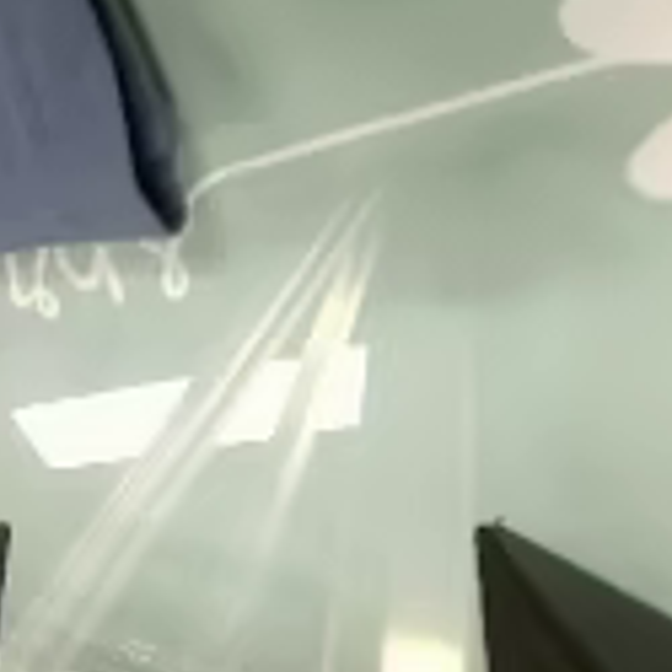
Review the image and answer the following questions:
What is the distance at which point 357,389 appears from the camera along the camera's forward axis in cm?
22.2

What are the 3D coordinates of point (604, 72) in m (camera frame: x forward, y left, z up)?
(0.167, -0.036, 0.035)

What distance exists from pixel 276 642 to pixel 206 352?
0.279ft

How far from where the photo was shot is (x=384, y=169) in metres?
0.189

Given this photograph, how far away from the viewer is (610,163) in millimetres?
175

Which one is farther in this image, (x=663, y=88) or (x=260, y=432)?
(x=260, y=432)

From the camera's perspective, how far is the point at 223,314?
22.1cm

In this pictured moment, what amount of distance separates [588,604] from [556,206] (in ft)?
0.187

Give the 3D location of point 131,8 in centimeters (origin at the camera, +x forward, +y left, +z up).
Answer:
(18.5, 3.1, 5.0)

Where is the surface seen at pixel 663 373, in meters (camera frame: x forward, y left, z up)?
(0.196, -0.051, -0.006)

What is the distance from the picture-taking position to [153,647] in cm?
30.2

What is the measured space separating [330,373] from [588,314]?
0.050 m

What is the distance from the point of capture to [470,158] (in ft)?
0.599

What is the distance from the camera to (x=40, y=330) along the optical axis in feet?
0.795

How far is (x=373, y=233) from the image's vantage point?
0.198m

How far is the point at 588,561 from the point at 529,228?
0.239 feet

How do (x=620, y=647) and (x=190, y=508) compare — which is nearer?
(x=620, y=647)

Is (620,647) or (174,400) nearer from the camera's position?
(620,647)

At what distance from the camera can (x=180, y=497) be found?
0.260 metres

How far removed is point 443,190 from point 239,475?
8.7 centimetres
